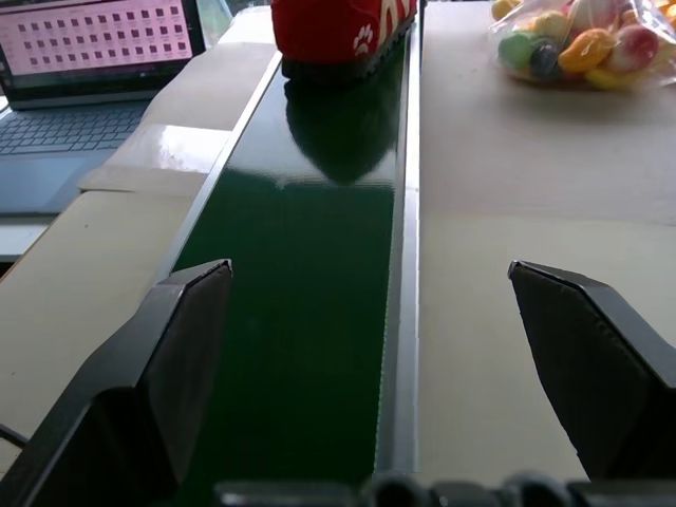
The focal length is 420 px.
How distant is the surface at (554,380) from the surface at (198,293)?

7.3 cm.

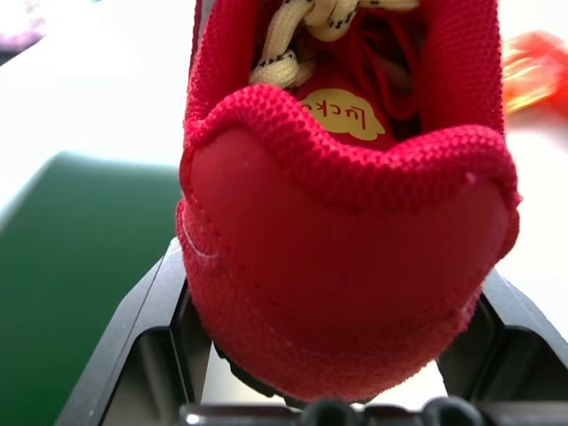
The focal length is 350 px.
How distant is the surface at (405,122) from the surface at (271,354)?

5.6 cm.

